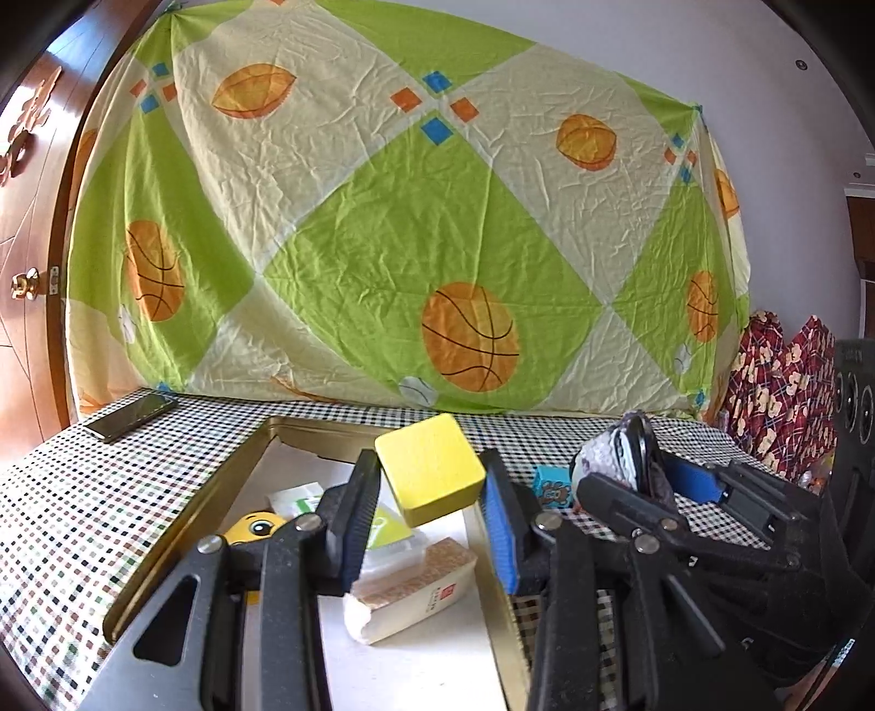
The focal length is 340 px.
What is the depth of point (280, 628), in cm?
4.3
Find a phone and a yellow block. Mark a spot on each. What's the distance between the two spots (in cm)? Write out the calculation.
Phone: at (150, 406), depth ≈ 36.6 cm
Yellow block: at (436, 475), depth ≈ 10.2 cm
Gap in the image plane ≈ 41.1 cm
Depth gap = 36.6 - 10.2 = 26.4 cm
Distance = √(gap in the image plane² + depth gap²) = √(41.1² + 26.4²) = 48.8 cm
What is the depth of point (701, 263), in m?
0.516
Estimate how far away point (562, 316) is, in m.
0.492
